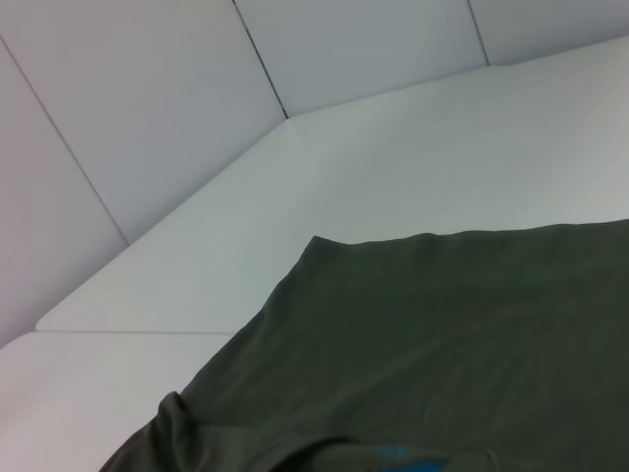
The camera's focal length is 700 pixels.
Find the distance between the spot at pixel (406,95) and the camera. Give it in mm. 1048mm
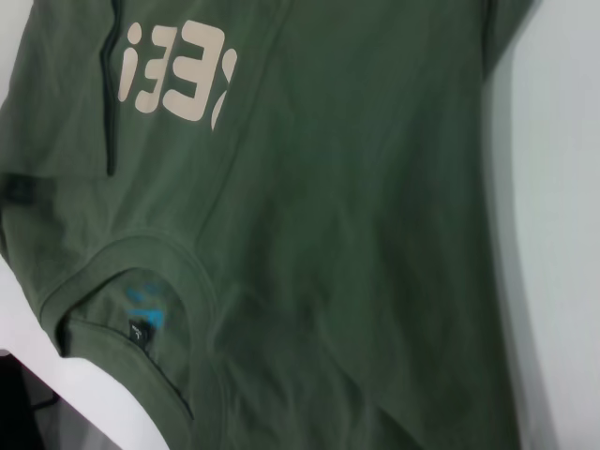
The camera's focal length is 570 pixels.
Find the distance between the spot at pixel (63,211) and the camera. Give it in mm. 416mm
